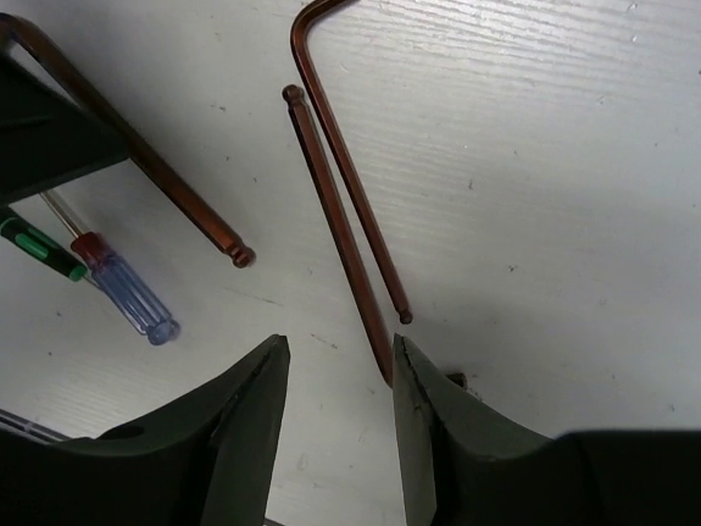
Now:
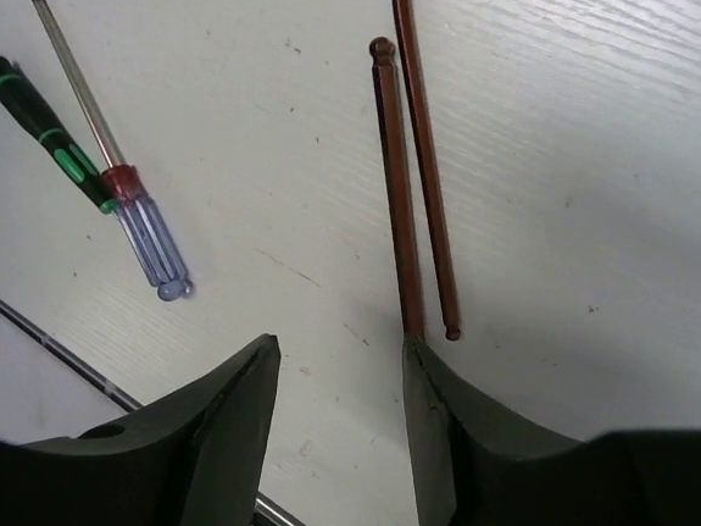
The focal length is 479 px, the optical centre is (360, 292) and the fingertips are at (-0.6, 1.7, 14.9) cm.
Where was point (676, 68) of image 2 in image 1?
[521, 67]
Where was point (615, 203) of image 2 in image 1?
[505, 177]
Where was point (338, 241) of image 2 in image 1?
[290, 261]
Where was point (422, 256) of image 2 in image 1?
[364, 258]
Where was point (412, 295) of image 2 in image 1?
[364, 294]
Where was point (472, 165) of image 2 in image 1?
[387, 172]
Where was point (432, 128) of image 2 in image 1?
[347, 149]
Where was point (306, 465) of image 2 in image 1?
[306, 478]
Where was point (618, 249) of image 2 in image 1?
[519, 214]
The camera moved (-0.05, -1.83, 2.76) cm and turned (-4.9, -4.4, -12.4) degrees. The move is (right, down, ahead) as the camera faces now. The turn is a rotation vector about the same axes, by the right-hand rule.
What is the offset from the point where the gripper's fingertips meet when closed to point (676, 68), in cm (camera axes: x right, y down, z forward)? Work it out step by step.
Match in image 1: (521, 67)
Lens distortion: small
With the camera's turn undone = (521, 67) rotated by (4.9, 4.4, 12.4) degrees = (624, 54)
Parallax in x = 624 - 676 = -52 px
Pixels from centre = 624 - 360 = 264 px
Depth = (focal length · move right - pixels from centre · move ahead) / parallax = (479 · (-0.05) - 264 · 2.76) / (-52) = (-23.95 - 728.64) / (-52) = -752.59 / (-52) = 14.5 cm
Right of the camera ≈ 9.7 cm
Down from the camera ≈ -6.9 cm
From the fingertips = (right, down, depth) - fingertips = (9.7, -6.9, 14.5) - (-0.6, 1.7, 14.9) = (10.3, -8.6, -0.4) cm
Between the fingers? no
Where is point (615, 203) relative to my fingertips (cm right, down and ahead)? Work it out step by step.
Match in image 1: (505, 177)
Lens distortion: small
With the camera's turn undone = (505, 177) rotated by (4.9, 4.4, 12.4) degrees = (577, 169)
Parallax in x = 577 - 615 = -38 px
Pixels from centre = 577 - 360 = 217 px
Depth = (focal length · move right - pixels from centre · move ahead) / parallax = (479 · (-0.05) - 217 · 2.76) / (-38) = (-23.95 - 598.92) / (-38) = -622.87 / (-38) = 16.4 cm
Right of the camera = (x - centre x) · depth / focal length = (615 - 360) · 16.4 / 479 = 8.7 cm
Down from the camera = (y - centre y) · depth / focal length = (203 - 292) · 16.4 / 479 = -3.0 cm
From the fingertips = (right, down, depth) - fingertips = (8.7, -3.0, 16.4) - (-0.6, 1.7, 14.9) = (9.3, -4.7, 1.5) cm
Between the fingers? no
